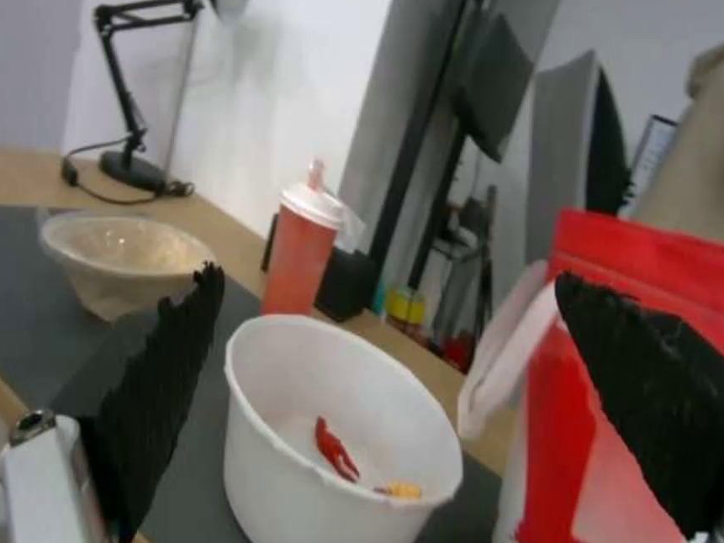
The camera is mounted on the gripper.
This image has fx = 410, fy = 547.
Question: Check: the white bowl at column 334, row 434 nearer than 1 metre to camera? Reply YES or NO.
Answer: YES

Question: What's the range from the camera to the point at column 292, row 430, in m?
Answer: 0.478 metres

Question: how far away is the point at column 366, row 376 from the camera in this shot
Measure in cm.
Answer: 48.8 centimetres

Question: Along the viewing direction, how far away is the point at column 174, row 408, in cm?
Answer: 9.8 centimetres

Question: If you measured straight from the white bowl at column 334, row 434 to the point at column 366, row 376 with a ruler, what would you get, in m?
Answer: 0.066 metres

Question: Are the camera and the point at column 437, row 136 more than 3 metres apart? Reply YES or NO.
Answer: NO

